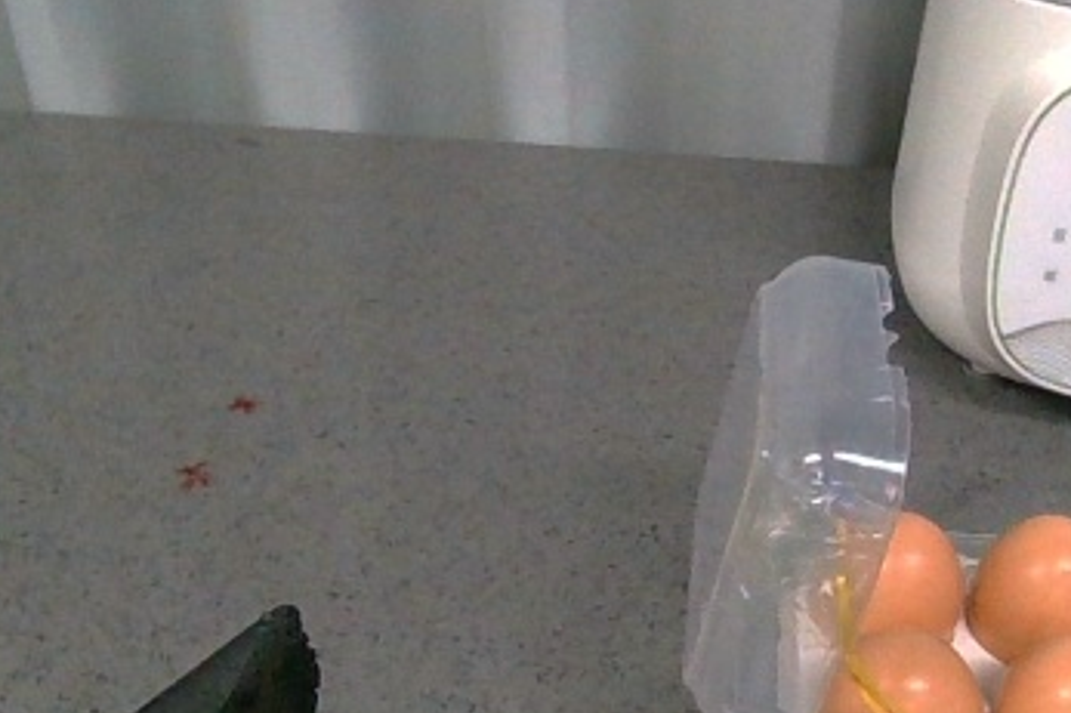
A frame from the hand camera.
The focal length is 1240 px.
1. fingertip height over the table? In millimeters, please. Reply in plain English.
The drop is 195 millimeters.
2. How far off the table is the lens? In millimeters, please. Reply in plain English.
It's 265 millimeters up.
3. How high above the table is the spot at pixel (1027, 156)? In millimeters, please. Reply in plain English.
It's 117 millimeters up.
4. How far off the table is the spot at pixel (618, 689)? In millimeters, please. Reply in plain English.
Its height is 0 millimeters.
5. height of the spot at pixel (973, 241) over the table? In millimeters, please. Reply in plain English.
Its height is 77 millimeters.
